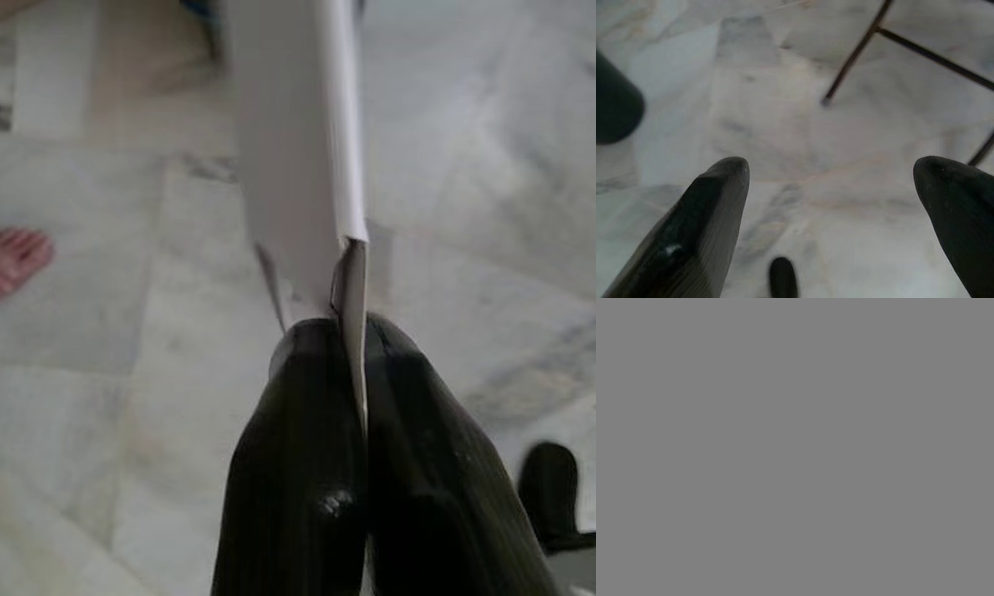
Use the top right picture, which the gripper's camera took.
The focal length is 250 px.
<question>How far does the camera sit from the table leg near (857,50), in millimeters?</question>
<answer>About 728 mm from the camera.</answer>
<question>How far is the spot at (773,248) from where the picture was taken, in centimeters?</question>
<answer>Depth: 64.1 cm.</answer>
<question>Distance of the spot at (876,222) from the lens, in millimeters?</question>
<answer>Looks like 655 mm.</answer>
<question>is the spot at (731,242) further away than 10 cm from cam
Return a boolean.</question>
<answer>False</answer>
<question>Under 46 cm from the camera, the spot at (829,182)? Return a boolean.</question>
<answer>False</answer>
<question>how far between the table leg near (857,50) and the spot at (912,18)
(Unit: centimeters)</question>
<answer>Straight line: 29.8 cm.</answer>
